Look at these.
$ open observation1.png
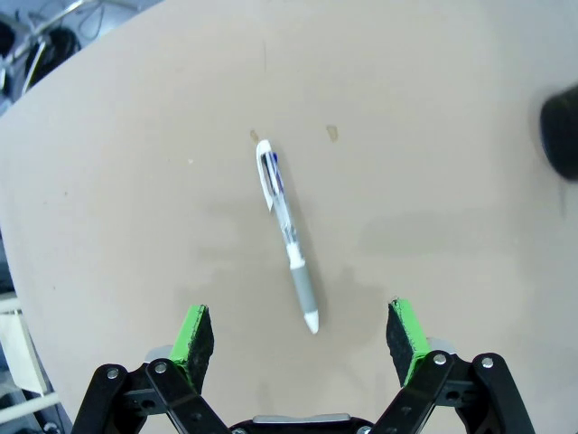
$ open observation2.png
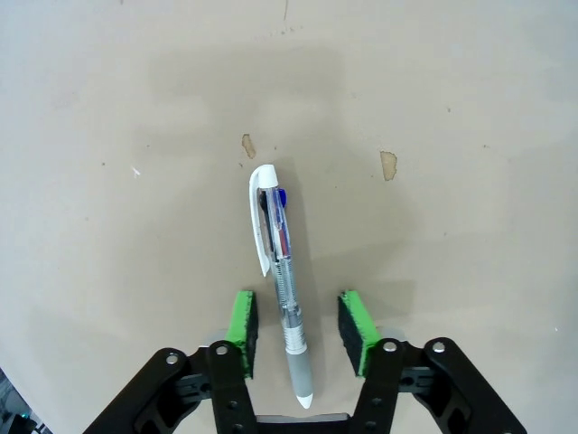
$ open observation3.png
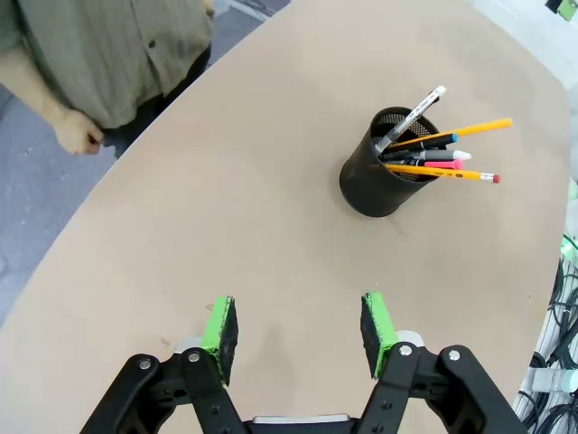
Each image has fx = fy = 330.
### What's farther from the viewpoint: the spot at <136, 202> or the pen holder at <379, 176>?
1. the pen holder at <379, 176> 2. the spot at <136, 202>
2

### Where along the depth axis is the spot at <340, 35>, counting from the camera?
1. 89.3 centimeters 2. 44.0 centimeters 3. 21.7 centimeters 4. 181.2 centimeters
2

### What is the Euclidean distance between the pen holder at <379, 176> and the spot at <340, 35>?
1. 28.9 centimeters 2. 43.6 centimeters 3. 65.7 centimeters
1

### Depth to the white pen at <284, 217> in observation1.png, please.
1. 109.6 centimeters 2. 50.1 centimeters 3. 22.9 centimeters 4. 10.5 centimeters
3

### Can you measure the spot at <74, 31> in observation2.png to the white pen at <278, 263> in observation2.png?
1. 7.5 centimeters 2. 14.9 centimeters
2

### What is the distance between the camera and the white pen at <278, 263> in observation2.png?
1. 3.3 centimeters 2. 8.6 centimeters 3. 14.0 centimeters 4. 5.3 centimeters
3

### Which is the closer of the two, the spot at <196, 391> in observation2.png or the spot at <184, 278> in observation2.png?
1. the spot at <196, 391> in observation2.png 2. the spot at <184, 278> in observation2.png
1

